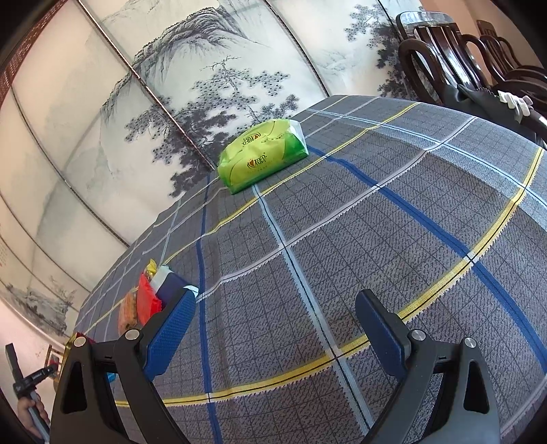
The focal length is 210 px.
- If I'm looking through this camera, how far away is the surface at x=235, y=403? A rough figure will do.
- 11 cm
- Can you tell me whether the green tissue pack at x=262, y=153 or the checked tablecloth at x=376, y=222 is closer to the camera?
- the checked tablecloth
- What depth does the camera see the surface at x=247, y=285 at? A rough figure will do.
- 18 cm
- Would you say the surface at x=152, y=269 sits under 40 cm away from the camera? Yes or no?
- yes
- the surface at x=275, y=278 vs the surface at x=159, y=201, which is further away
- the surface at x=159, y=201
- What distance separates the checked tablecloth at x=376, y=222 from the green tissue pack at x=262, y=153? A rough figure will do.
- 19 cm
